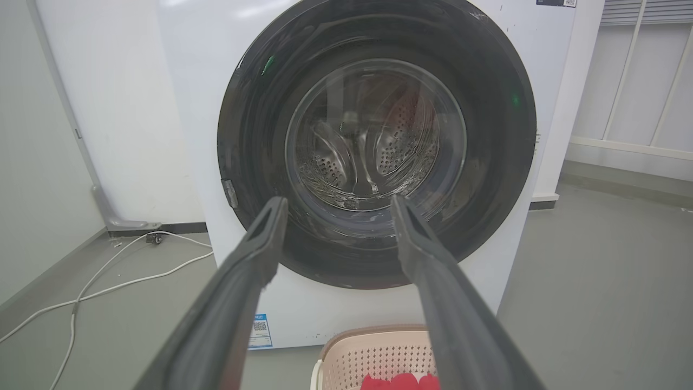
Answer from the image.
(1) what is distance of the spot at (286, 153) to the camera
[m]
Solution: about 0.445 meters
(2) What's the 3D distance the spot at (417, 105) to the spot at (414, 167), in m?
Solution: about 0.121 meters
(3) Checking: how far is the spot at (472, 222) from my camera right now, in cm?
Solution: about 46.8 centimeters
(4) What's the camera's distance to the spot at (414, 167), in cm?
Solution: about 51.3 centimeters
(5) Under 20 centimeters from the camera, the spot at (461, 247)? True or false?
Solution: false
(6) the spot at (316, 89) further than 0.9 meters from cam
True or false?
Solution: false
